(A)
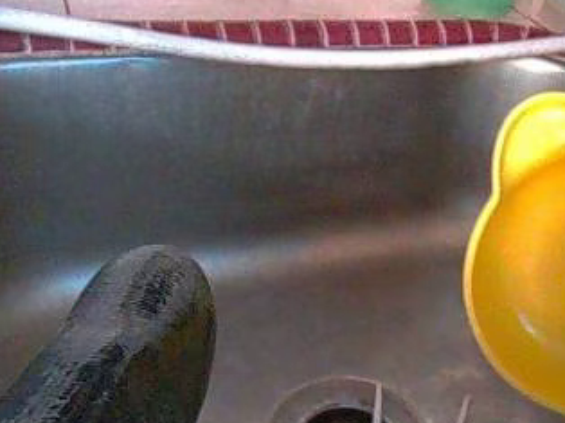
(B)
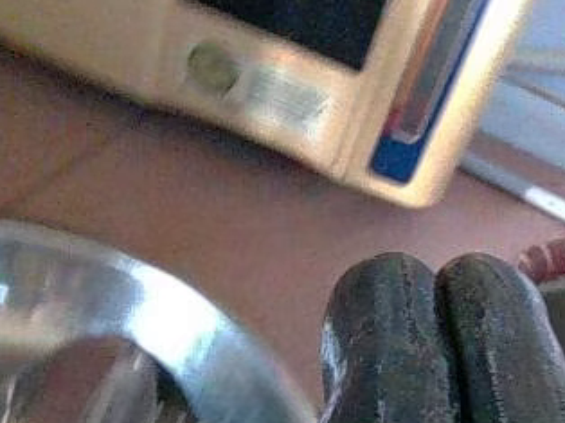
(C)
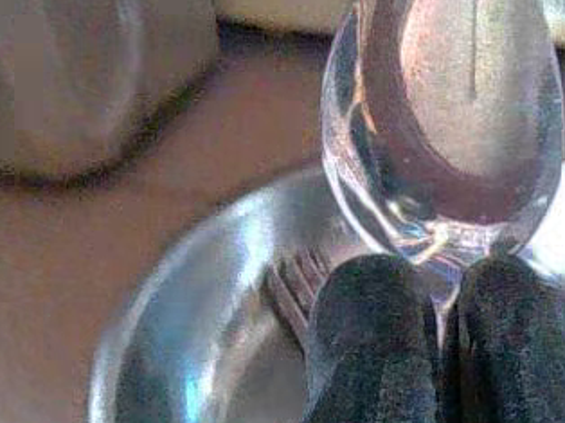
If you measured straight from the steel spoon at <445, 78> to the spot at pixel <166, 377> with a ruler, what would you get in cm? Around 11.4 cm
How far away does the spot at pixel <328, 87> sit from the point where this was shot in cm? Around 13.6 cm
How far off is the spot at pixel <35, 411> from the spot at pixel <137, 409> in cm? Around 4.2 cm
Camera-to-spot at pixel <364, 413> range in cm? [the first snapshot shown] Around 41.1 cm
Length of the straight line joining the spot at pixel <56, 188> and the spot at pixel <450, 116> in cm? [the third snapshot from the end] Around 23.5 cm
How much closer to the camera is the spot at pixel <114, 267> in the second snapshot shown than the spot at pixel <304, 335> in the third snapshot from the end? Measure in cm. 24.8 cm
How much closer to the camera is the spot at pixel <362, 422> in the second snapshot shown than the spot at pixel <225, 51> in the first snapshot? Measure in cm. 33.0 cm
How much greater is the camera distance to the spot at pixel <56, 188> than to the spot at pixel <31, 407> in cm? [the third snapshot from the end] Around 33.6 cm
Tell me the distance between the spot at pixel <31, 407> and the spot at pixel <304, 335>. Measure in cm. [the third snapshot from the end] Around 39.0 cm
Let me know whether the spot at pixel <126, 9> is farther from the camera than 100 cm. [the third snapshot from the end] No
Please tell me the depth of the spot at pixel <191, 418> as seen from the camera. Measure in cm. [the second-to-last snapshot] Around 19.1 cm
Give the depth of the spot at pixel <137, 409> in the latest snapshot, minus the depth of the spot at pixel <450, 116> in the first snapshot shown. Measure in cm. -27.3 cm
